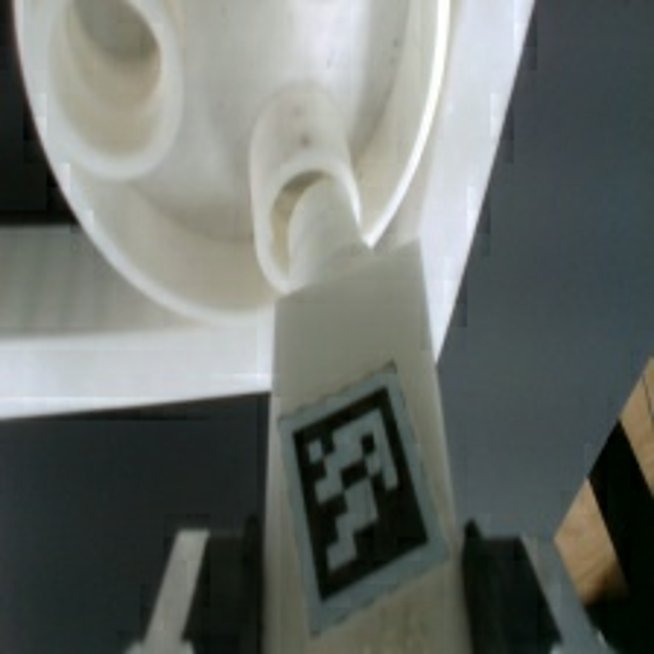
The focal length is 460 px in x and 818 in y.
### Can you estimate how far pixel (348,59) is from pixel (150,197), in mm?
Best guess: 65 millimetres.

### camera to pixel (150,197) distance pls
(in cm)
Maybe 14.1 centimetres.

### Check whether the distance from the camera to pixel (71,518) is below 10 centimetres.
No.

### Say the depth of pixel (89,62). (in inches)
Estimated at 4.7 inches.

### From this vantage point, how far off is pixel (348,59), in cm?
Pixel (348,59) sits about 13.7 centimetres away.

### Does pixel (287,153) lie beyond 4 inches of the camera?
Yes.

